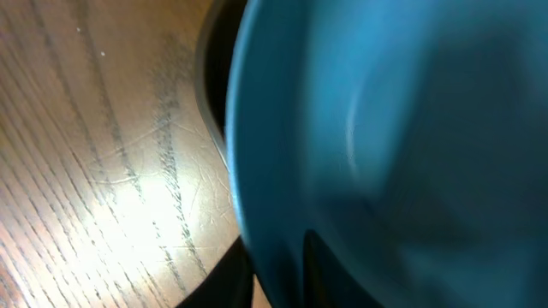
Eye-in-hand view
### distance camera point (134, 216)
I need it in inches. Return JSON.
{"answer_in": 5.2}

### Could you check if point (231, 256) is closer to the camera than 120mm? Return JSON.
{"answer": true}

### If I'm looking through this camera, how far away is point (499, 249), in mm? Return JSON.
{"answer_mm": 121}

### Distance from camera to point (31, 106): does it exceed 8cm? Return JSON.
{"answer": true}

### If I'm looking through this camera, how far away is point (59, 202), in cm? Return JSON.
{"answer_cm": 13.3}

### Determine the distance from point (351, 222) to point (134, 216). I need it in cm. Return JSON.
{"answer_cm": 10.1}

